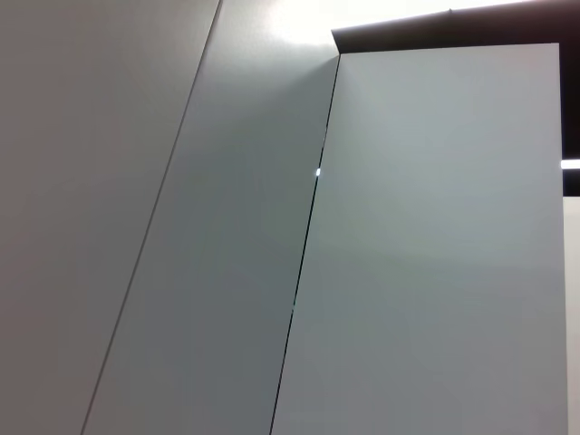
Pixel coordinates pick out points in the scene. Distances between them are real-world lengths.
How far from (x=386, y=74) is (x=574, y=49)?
1610 millimetres

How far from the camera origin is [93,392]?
0.474 m

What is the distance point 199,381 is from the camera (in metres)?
0.638

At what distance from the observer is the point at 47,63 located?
413 mm

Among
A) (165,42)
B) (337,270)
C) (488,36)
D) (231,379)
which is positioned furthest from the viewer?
(488,36)

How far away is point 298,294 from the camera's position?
0.928 metres

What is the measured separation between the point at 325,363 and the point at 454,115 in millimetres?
473

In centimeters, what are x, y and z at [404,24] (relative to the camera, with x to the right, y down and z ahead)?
(42.7, -69.2, 197.0)

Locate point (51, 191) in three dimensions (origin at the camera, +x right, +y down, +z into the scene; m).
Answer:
(-0.176, -0.021, 0.421)

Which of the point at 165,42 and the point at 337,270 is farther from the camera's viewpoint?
the point at 337,270

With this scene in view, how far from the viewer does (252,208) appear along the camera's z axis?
0.749 meters

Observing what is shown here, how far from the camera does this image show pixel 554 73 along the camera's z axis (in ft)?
3.023

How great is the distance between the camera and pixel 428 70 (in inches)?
39.67

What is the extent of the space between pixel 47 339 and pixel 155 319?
5.47 inches

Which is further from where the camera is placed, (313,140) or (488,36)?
(488,36)

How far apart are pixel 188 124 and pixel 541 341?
1.854ft

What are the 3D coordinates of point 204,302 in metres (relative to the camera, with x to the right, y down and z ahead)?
(-0.092, 0.095, 0.639)

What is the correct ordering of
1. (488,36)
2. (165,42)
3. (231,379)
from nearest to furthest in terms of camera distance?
(165,42), (231,379), (488,36)

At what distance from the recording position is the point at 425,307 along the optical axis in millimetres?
846

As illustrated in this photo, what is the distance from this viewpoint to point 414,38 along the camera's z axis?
2060 millimetres

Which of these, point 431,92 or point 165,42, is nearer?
point 165,42

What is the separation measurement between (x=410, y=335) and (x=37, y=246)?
1.927 ft

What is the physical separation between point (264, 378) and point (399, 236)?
12.30 inches
